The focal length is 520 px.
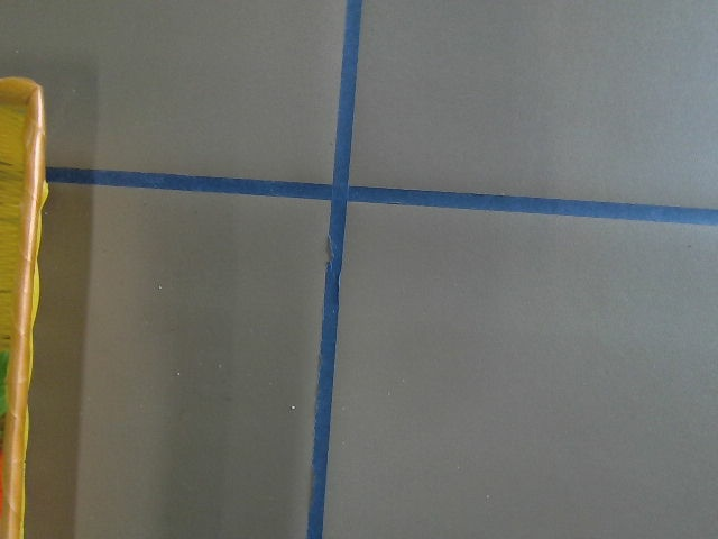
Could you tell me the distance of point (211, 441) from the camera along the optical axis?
0.338 m

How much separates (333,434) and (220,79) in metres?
0.243

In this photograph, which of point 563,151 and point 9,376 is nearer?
point 9,376

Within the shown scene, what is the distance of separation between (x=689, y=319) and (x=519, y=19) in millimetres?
221

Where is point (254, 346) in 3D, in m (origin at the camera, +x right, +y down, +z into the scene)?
(-0.069, 0.051, 0.338)

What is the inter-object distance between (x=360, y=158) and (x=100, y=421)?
0.789 ft

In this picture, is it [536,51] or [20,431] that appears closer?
[20,431]

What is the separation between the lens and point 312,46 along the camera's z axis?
337 mm

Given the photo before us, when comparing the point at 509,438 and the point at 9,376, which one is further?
the point at 509,438

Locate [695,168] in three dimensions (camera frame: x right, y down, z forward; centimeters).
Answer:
(21.4, -6.3, 33.0)

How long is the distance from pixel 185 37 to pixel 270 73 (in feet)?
0.200

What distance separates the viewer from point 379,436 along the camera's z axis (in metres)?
0.336

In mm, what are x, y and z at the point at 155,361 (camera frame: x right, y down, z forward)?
(-133, 61, 337)

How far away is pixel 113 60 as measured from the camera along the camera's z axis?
34.0 cm

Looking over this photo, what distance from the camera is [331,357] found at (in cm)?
33.7

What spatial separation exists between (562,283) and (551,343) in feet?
0.127

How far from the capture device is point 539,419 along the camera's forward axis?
33.3 cm

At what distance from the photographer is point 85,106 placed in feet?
1.114

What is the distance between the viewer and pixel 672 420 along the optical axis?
33.1cm

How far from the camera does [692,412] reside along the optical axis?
0.331 m

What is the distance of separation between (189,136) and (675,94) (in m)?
0.315
